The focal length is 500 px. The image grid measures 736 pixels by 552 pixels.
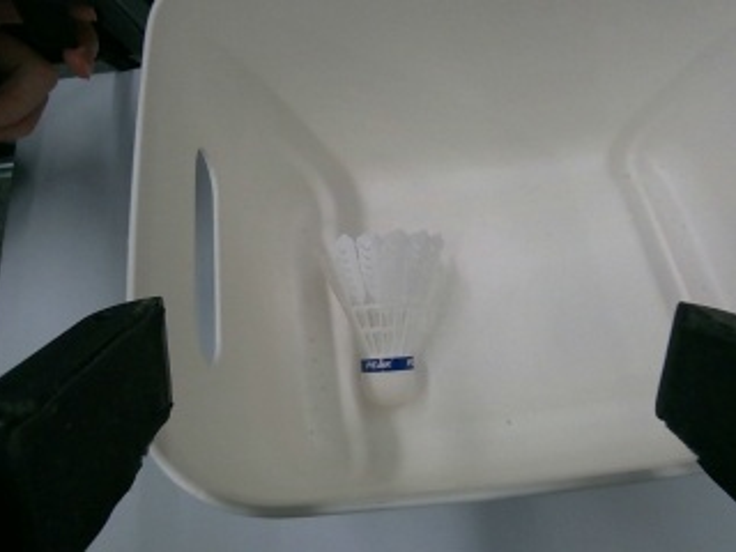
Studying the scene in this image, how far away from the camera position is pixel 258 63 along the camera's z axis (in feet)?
0.716

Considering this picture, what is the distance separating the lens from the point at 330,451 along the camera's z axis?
0.236m

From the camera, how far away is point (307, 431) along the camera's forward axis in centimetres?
23.4

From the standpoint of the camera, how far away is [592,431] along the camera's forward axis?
0.788 ft

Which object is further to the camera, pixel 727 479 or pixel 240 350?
pixel 240 350

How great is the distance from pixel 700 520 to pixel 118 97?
41.3 centimetres

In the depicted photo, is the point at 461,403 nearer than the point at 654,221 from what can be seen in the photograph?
Yes

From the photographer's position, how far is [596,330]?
26.1 cm

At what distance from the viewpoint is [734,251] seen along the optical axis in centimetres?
25.4

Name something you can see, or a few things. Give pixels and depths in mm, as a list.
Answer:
- white feathered shuttlecock [389, 311]: 248 mm

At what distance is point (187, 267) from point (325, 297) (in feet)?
0.382

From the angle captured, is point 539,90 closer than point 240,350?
No

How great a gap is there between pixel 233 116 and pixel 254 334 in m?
0.094

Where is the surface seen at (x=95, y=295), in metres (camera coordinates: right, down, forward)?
(-0.156, 0.011, 0.284)

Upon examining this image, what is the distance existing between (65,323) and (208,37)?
18.3 cm

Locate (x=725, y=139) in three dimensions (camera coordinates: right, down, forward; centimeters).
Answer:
(18.0, -6.9, 25.1)

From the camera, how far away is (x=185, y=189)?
0.543ft

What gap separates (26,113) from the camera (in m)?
0.248
